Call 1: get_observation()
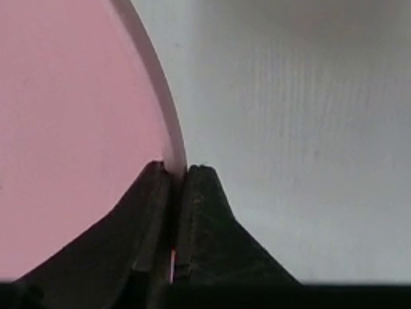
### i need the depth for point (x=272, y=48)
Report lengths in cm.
38.0 cm

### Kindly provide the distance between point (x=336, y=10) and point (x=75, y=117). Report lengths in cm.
23.2 cm

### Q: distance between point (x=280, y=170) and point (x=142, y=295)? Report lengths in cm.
33.7 cm

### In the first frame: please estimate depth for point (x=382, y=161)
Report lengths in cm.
37.5 cm

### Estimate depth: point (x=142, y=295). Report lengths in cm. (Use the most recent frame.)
7.8 cm

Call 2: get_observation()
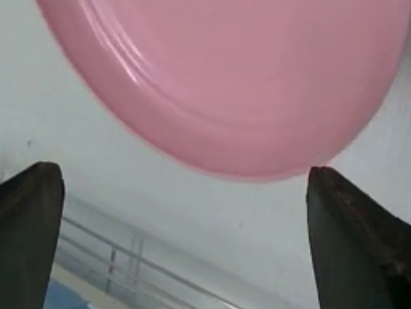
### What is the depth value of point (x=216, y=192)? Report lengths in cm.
47.5 cm

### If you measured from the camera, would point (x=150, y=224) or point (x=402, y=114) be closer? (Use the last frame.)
point (x=402, y=114)

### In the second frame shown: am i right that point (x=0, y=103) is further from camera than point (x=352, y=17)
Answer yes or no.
yes

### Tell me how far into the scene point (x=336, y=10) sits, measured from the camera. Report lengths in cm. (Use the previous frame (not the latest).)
35.3 cm

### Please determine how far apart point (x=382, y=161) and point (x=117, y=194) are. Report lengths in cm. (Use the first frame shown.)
24.8 cm

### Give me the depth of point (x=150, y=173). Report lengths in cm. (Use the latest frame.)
50.4 cm

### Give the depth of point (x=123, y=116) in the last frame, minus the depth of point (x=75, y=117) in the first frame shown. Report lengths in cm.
13.9 cm

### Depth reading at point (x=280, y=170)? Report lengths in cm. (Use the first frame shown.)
41.0 cm

